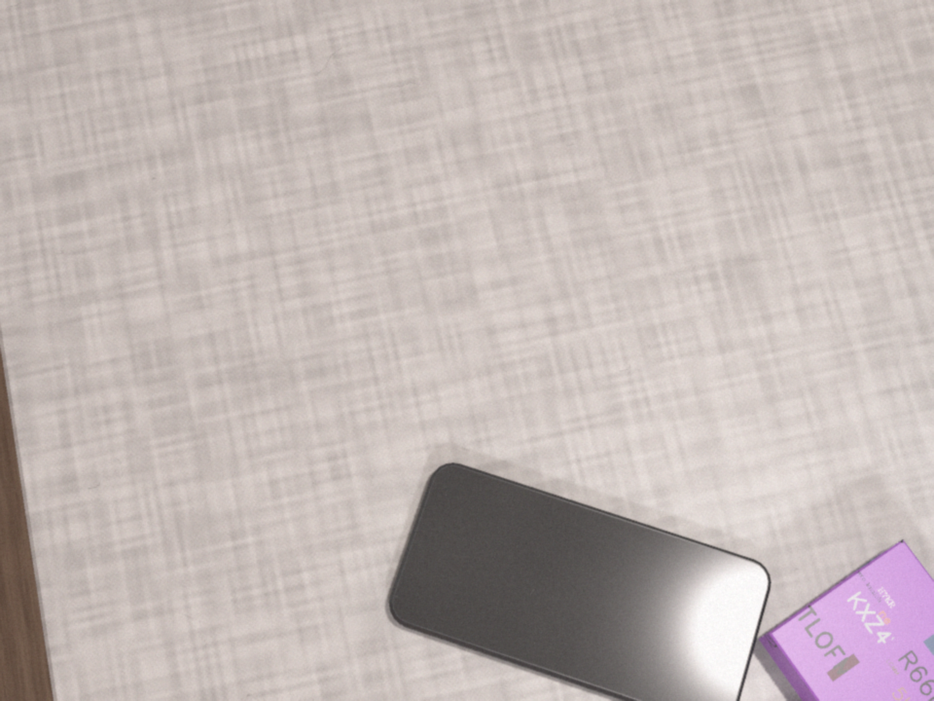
What's the camera depth reading for the phone near (578, 591)? ~64.4 cm.
I want to know how far the point at (596, 522) is from the camera. ~65.2 cm.
How far does the camera sit from the point at (867, 682)? ~61.6 cm.
How far is the point at (503, 514) from me, looking through this camera? ~65.3 cm.
From this vantage point, how far off is the point at (103, 514)? ~66.2 cm.
Report the depth value at the point at (283, 42). ~72.2 cm.
From this vantage point, how far off is the point at (291, 303)? ~68.7 cm.
How far into the scene is the point at (497, 9), counting from the camera? ~72.6 cm.
